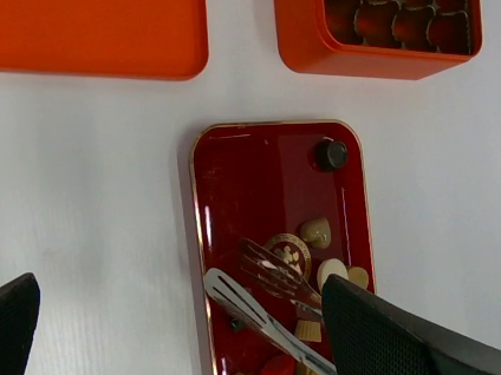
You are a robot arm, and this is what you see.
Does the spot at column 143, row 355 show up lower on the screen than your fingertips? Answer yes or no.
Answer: Yes.
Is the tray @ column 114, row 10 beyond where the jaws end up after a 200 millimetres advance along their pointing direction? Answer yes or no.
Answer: Yes
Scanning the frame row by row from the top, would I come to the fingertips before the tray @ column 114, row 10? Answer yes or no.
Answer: No.
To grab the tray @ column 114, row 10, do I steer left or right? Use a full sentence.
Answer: Compared with the jaws, the tray @ column 114, row 10 is off to the left.
